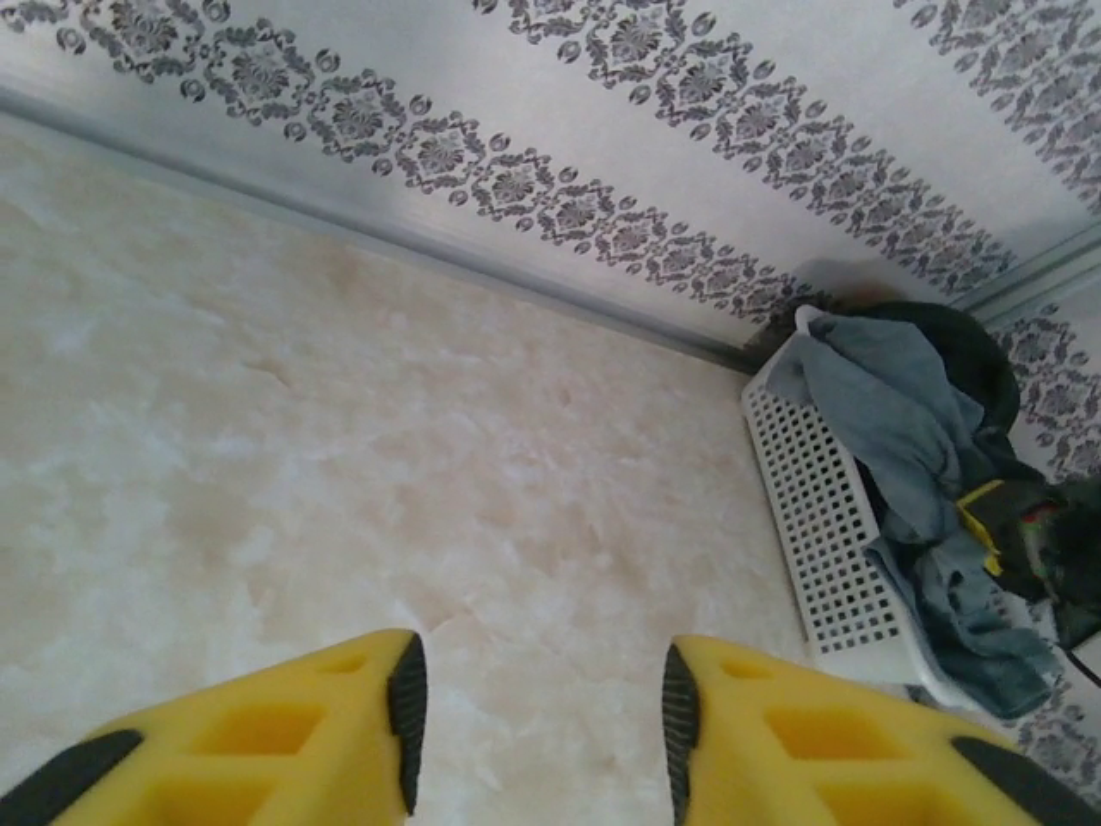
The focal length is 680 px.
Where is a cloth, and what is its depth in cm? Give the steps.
Position in the image: (873, 377)
Endpoints: (829, 316), (1043, 673)
Span in the image = √((1043 - 829)² + (673 - 316)²) = 416 px
Physical span ≈ 32.0 cm
Depth = focal length × physical span / span in the image = 680 × 32.0 / 416 = 52.3 cm
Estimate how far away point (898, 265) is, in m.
0.646
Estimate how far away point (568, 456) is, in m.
0.503
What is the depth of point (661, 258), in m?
0.588
